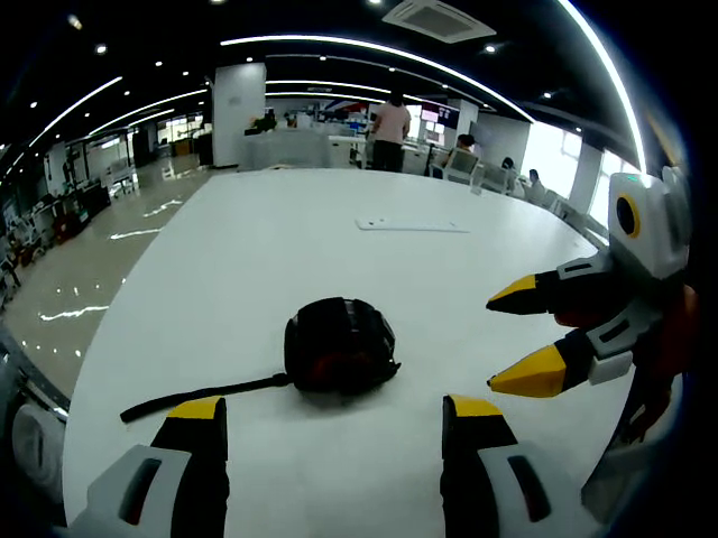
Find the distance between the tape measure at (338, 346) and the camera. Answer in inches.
6.3 inches.
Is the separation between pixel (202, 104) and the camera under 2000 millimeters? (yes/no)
No.
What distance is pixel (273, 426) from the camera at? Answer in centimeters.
17.1 centimeters.
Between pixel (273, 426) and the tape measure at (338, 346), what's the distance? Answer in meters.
0.097 meters.
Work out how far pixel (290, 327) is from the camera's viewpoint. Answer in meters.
0.186 meters.
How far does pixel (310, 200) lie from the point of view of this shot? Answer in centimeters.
58.5 centimeters.
